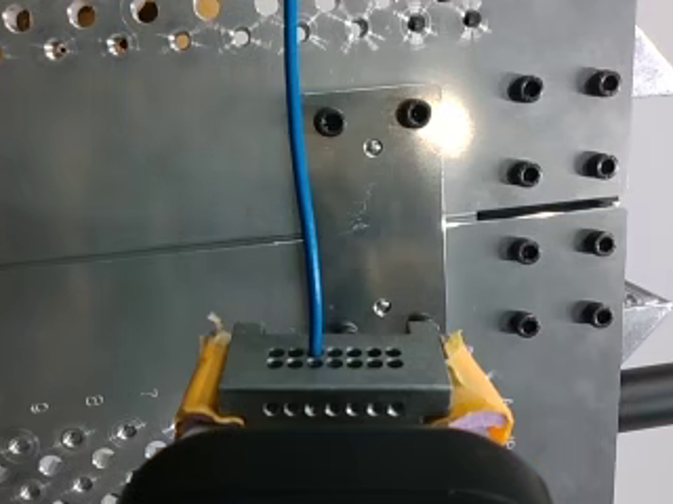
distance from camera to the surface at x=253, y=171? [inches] 8.9 inches
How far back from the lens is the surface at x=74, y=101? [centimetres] 21.1 centimetres
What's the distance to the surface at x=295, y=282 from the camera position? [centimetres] 23.6 centimetres
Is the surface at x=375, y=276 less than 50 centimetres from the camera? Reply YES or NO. YES
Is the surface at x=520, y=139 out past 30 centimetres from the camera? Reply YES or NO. NO
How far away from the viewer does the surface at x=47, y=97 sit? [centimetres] 21.0 centimetres
